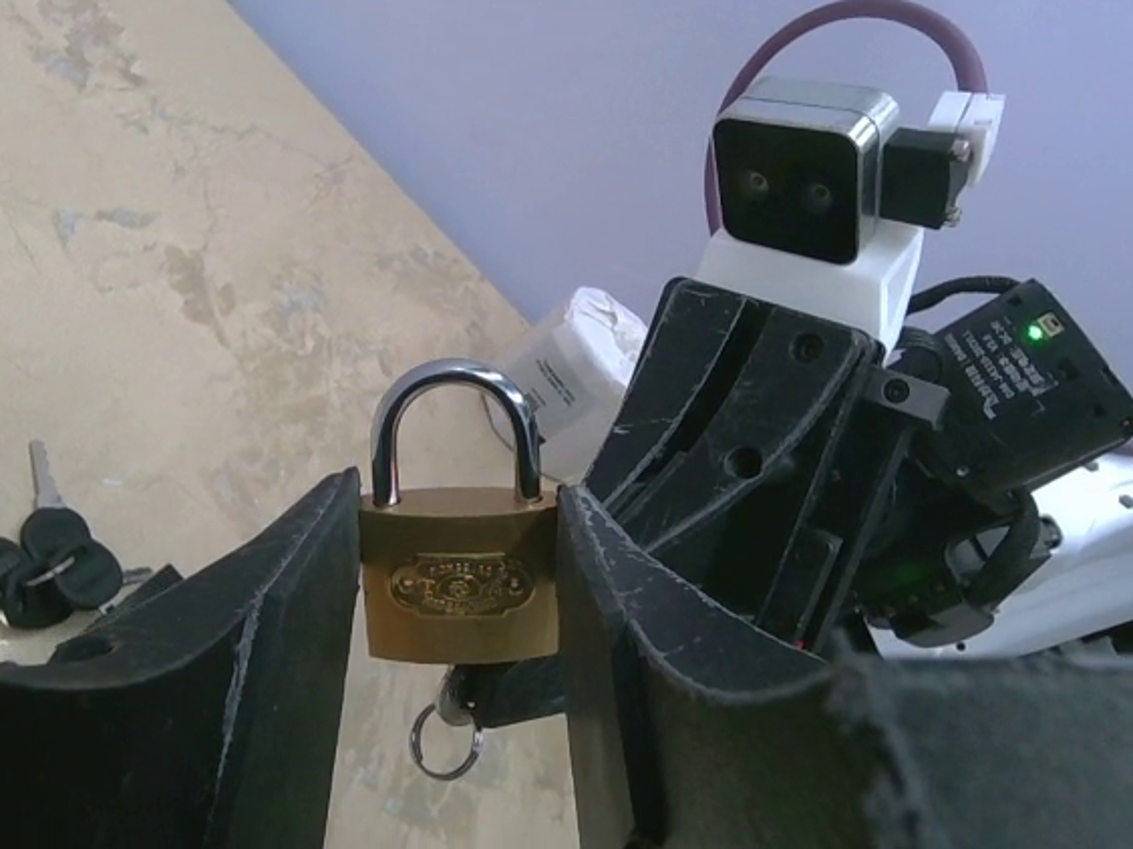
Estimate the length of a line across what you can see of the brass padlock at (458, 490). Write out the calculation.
Real size ~ 5.7 cm
Edges: (458, 361), (458, 662)
Apparent size = 662 - 361 = 301 px
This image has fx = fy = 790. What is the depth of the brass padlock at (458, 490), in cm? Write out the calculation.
Depth = focal length * real size / apparent size = 790 * 5.7 / 301 = 15.0 cm
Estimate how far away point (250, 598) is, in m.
0.089
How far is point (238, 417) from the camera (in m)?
0.438
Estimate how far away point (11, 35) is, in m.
0.483
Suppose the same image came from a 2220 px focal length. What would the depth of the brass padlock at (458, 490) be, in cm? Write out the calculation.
Depth = focal length * real size / apparent size = 2220 * 5.7 / 301 = 42.0 cm
